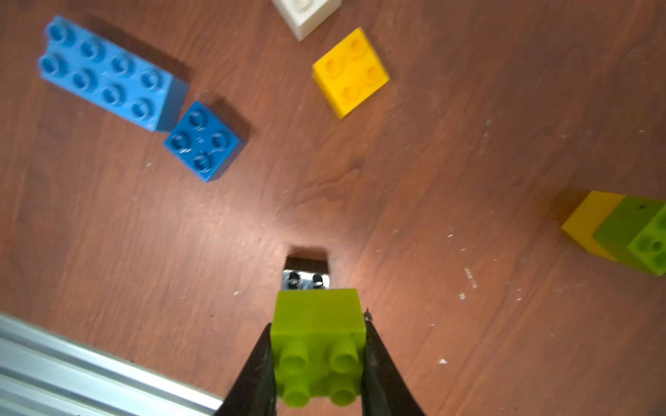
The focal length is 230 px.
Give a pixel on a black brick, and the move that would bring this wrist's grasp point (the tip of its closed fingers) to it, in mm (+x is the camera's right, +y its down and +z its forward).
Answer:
(306, 276), offset (-14, -8, 57)

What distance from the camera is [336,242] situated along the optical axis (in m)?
0.168

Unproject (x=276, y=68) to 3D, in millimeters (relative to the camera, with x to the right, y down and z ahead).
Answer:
(-31, -80, 146)

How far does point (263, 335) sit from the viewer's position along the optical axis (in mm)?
86

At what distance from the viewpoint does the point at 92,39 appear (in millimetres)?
119

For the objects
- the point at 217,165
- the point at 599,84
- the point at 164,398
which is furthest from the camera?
the point at 164,398

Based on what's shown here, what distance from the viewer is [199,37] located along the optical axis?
0.140m

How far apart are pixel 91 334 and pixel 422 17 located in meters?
0.308

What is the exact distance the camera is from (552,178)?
0.168 meters

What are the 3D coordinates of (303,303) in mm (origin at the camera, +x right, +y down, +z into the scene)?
(-8, 32, 84)

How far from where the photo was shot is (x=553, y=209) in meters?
0.172

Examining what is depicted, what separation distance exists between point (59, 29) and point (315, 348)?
18.7cm

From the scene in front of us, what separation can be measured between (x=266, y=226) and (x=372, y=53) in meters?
0.119

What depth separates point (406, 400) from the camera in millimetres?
62

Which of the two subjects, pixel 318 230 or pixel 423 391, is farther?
pixel 423 391

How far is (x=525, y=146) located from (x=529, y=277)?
0.095 m

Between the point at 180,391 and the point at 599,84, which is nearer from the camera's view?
the point at 599,84

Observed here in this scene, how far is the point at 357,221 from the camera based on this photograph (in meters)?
0.166

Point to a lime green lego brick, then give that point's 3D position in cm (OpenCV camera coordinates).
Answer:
(316, 342), at (-0.3, 4.1, 7.5)
